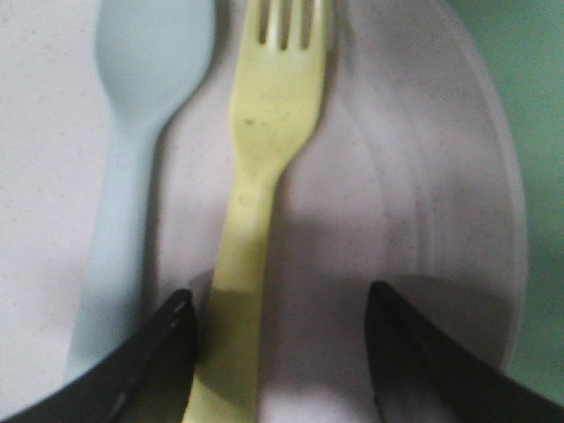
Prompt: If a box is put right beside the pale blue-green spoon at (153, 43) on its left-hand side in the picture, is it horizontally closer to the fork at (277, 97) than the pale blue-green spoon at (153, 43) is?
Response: No.

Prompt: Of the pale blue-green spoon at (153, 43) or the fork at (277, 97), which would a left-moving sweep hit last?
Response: The pale blue-green spoon.

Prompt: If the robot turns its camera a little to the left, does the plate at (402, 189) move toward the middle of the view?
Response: No.

